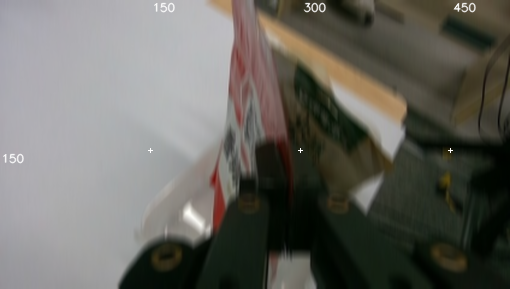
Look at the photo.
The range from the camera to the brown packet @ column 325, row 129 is 196 millimetres.
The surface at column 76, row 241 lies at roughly 258 millimetres from the camera.
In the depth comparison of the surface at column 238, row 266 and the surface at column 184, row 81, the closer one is the surface at column 238, row 266.
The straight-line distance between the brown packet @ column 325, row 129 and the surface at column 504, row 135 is 1709 millimetres.
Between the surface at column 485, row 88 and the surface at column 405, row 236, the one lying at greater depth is the surface at column 485, row 88.
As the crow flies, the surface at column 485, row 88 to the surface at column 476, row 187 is 471 millimetres.
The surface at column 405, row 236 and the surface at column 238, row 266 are 1168 millimetres apart.
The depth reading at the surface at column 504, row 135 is 1357 millimetres.
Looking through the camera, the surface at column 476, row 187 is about 1149 millimetres away.
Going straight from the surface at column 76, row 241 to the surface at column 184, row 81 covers 245 millimetres.
